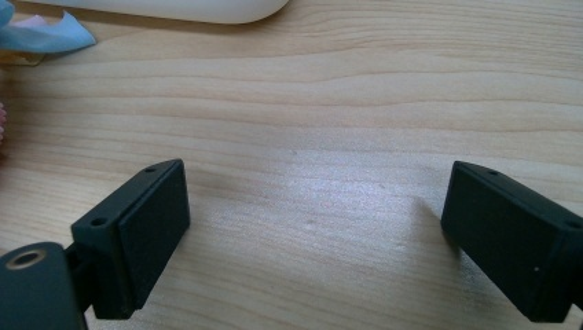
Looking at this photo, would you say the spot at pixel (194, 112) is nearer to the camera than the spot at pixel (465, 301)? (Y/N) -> N
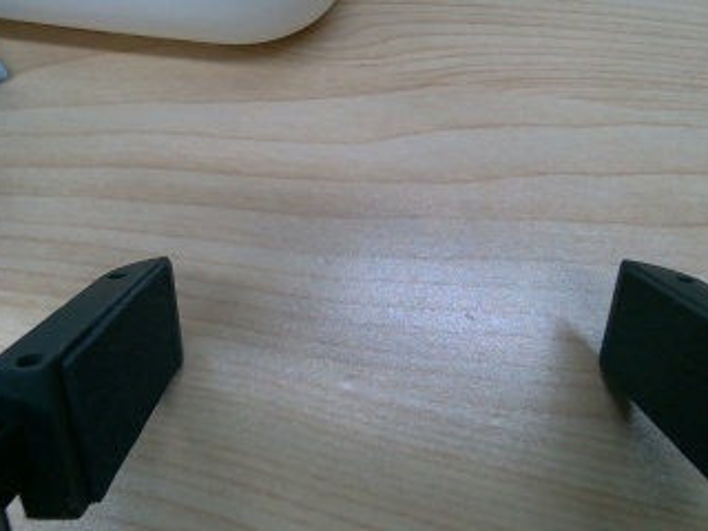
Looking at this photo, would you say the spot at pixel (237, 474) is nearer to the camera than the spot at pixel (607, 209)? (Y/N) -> Y
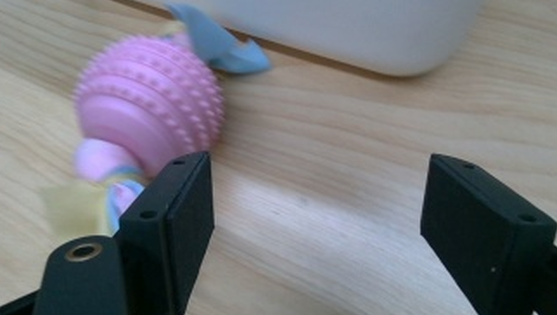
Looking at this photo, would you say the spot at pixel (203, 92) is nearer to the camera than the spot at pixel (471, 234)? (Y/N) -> N
